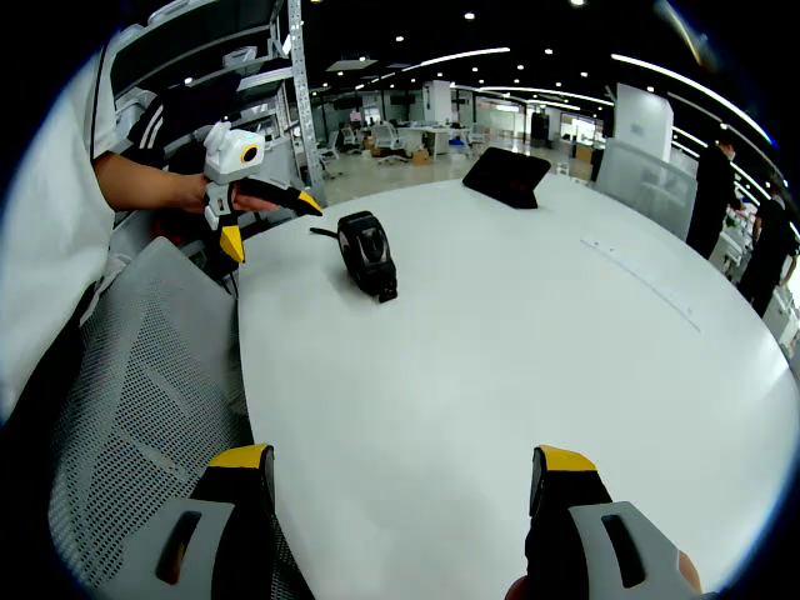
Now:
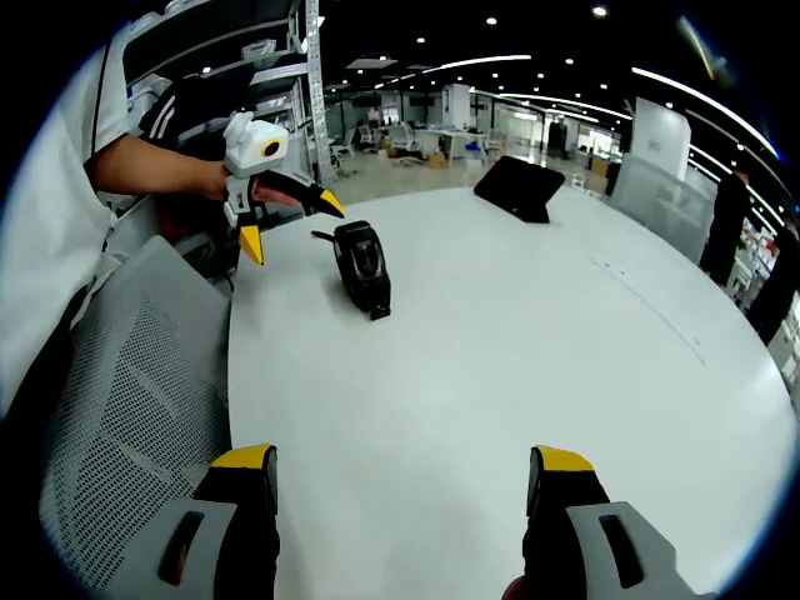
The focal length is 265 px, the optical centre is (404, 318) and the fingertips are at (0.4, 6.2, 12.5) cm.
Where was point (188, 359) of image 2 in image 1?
[198, 355]
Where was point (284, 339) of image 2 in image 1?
[290, 330]
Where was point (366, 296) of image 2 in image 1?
[373, 282]
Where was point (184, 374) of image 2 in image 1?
[194, 370]
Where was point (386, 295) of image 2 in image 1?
[393, 279]
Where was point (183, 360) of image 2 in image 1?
[193, 356]
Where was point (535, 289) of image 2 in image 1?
[531, 268]
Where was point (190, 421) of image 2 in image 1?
[203, 417]
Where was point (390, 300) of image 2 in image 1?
[396, 283]
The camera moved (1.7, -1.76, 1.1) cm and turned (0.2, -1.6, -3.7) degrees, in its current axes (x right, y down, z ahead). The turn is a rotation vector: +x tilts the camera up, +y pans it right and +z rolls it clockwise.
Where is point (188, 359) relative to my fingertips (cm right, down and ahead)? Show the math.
Same point in image 1: (198, 355)
Lens distortion: too large to triangulate
Depth by eye ≈ 21.7 cm
Right of the camera ≈ -23.7 cm
Down from the camera ≈ 4.5 cm
Offset = (right, down, depth) - fingertips = (-23.7, 4.5, 21.7) - (0.4, 6.2, 12.5) = (-24.1, -1.7, 9.2) cm
Would closing now pinch that exact spot? no
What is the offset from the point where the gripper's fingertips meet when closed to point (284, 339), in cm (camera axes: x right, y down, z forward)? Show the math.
Same point in image 1: (290, 330)
Lens distortion: too large to triangulate
Depth by eye ≈ 26.4 cm
Right of the camera ≈ -12.8 cm
Down from the camera ≈ 2.2 cm
Offset = (right, down, depth) - fingertips = (-12.8, 2.2, 26.4) - (0.4, 6.2, 12.5) = (-13.2, -4.0, 13.9) cm
Would closing now pinch that exact spot? no
